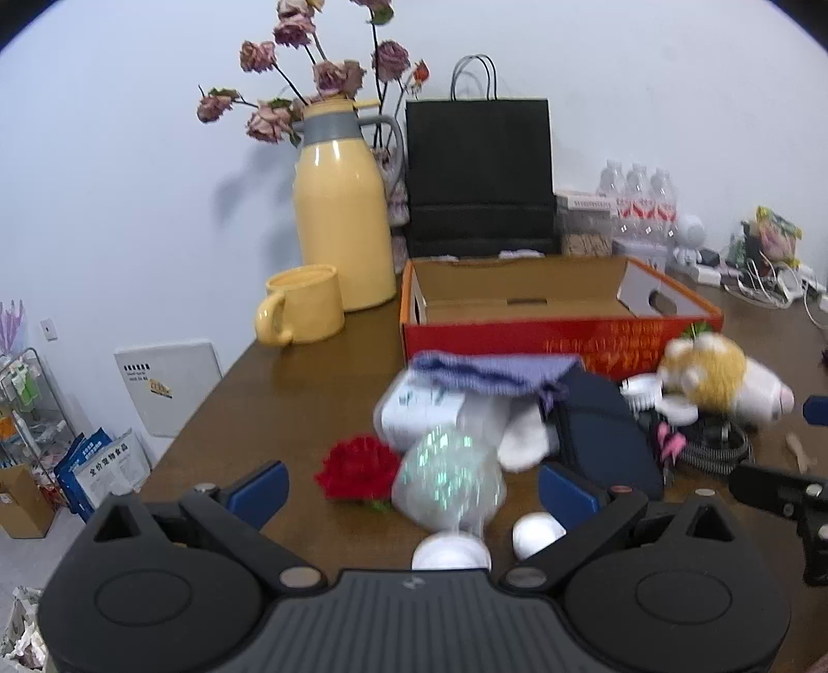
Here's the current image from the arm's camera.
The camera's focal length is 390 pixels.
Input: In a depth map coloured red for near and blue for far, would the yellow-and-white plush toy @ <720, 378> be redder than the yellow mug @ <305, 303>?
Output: Yes.
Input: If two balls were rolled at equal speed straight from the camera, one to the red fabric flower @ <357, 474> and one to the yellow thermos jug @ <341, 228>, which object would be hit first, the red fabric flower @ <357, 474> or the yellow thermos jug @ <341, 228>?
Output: The red fabric flower.
